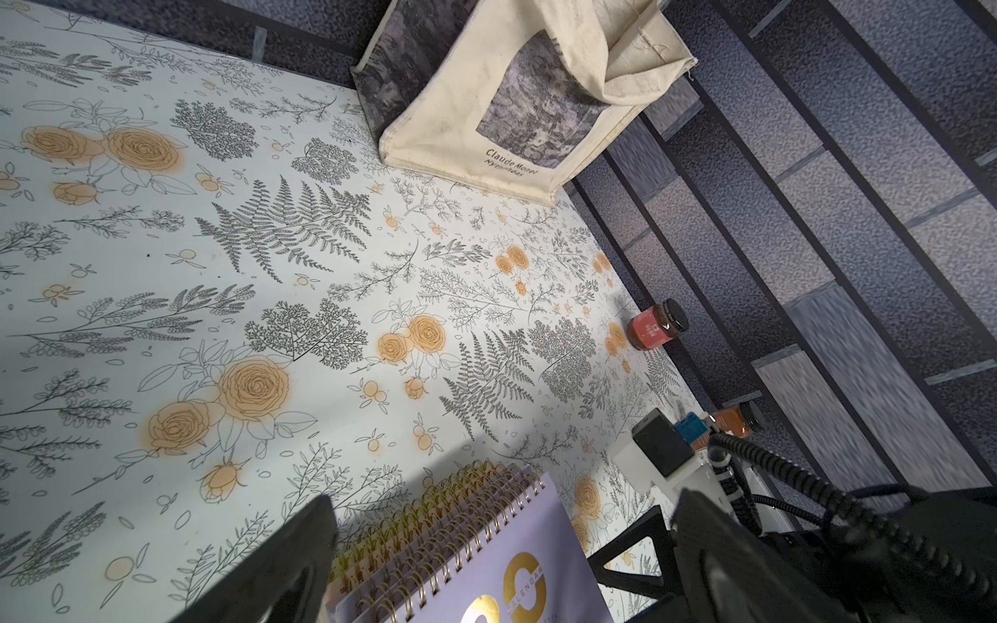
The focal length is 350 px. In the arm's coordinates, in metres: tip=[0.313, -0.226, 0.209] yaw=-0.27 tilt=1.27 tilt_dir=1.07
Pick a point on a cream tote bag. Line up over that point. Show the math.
Cream tote bag: pixel (500, 89)
Spot straight below the gripper: (317, 580)
Offset right in the image ≈ 0.027 m
Offset up in the image ≈ 0.447 m
Image right, in the arm's axes = (cos(yaw), sin(yaw)) = (cos(-0.27), sin(-0.27)) = (0.964, -0.267)
Image up, in the arm's axes = (-sin(yaw), cos(yaw)) = (0.267, 0.964)
Move = offset right × image right + offset up × image up = 0.027 × (0.964, -0.267) + 0.447 × (0.267, 0.964) = (0.145, 0.424) m
Target = tip + move = (0.313, -0.226) + (0.145, 0.424) = (0.458, 0.198) m
Distance to move = √(0.145² + 0.424²) = 0.448 m
Lined up already (within 0.02 m)? 0.448 ≥ 0.02, so no
